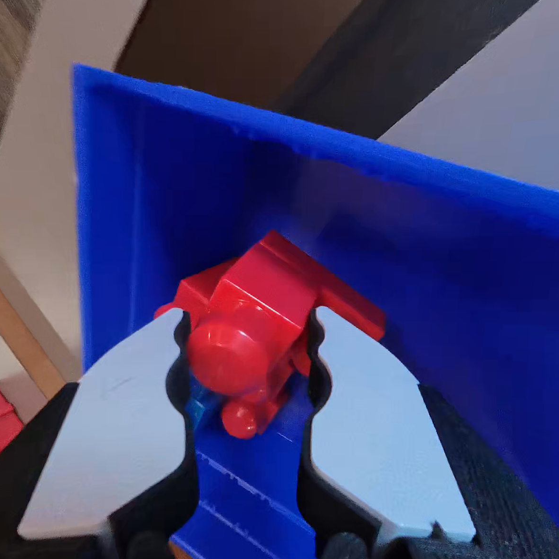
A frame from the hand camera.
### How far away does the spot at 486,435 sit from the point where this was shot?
About 20.3 centimeters

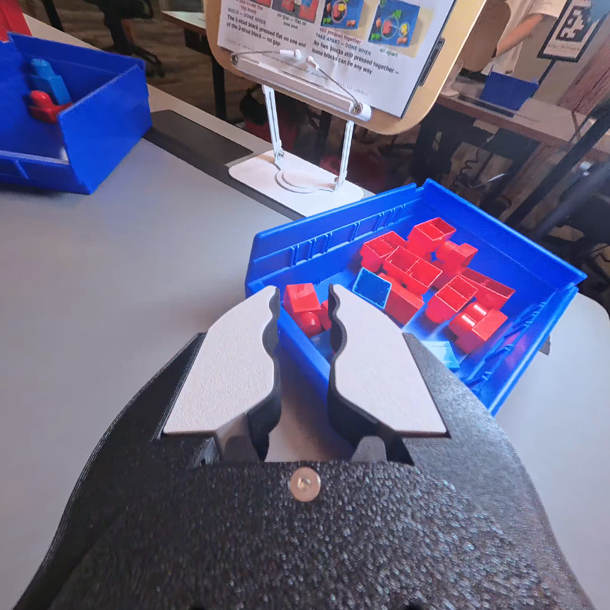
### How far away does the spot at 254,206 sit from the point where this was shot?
About 42.3 centimeters

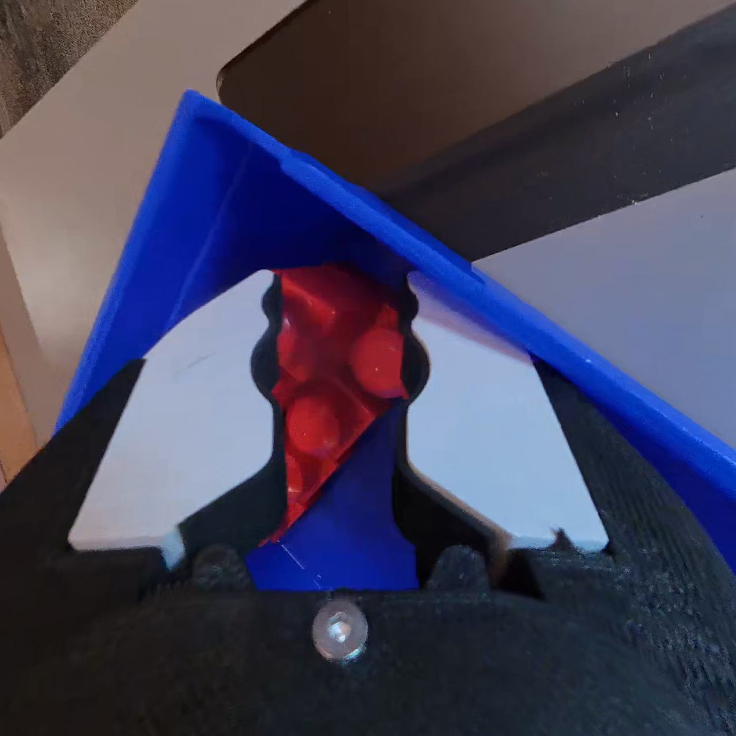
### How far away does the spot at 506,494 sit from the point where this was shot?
About 7.2 centimeters

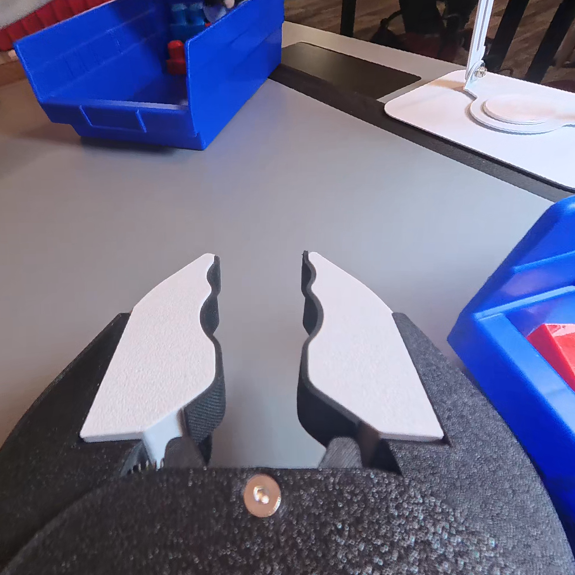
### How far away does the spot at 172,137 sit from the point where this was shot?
About 32.1 centimeters

